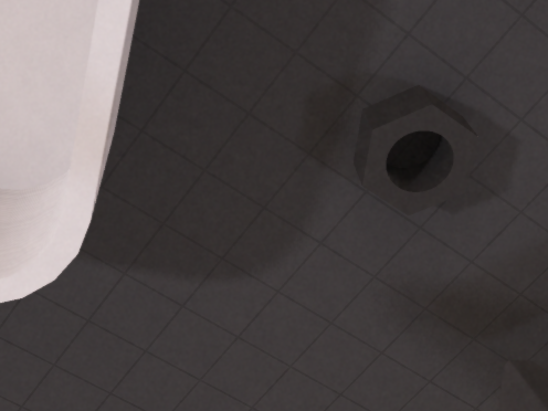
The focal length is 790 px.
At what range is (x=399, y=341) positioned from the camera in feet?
0.767

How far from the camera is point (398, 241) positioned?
0.217 meters

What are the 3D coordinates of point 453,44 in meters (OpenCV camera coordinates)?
(0.043, -0.039, 0.192)

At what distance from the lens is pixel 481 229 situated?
217 mm

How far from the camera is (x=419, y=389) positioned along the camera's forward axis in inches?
9.56

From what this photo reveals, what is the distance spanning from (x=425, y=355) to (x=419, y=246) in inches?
1.49

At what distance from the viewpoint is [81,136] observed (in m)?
0.147

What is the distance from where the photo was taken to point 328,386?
240 mm

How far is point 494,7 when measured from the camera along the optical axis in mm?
188

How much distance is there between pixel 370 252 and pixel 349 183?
0.073 ft

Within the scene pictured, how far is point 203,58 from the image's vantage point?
0.188 meters

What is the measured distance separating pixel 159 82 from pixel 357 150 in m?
0.052

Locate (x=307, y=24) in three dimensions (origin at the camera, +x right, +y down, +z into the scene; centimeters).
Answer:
(0.8, -4.3, 18.7)

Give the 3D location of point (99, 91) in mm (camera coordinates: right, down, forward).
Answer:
(-32, -21, 143)

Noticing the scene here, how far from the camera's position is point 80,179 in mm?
151
